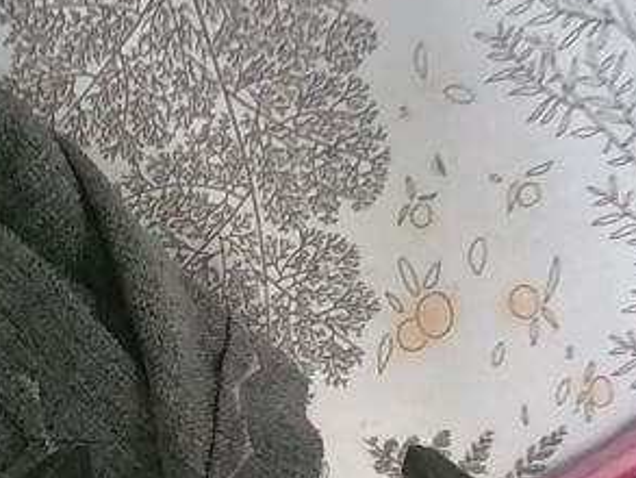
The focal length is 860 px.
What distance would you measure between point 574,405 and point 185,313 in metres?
0.11

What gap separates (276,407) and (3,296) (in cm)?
6.6

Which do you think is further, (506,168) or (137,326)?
(506,168)

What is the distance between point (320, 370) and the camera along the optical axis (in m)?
0.20

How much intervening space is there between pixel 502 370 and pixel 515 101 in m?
0.07

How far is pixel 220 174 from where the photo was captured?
0.20m

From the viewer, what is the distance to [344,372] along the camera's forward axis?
20.6 centimetres

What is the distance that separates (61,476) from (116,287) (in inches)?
2.37

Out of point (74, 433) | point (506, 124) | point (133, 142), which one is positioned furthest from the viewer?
point (506, 124)

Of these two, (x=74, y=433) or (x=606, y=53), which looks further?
(x=606, y=53)

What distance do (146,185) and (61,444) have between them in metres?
0.06

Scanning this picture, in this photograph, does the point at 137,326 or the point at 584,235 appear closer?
the point at 137,326

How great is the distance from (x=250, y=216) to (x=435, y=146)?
4.7 cm

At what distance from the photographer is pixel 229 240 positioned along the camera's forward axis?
0.20 metres

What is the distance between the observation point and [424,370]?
212 millimetres

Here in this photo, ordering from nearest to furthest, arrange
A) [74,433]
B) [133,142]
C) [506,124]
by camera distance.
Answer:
[74,433] < [133,142] < [506,124]

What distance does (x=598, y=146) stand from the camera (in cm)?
22.1

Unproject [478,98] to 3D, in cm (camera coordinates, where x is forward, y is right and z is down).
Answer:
(21.2, 3.8, -3.2)

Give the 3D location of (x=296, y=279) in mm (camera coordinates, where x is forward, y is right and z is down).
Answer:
(201, -5, 10)

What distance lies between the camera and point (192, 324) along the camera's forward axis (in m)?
0.18

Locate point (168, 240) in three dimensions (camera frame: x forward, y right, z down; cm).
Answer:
(19.2, -3.4, 0.0)

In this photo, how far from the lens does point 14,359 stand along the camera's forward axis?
161mm

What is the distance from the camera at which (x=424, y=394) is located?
21.2cm
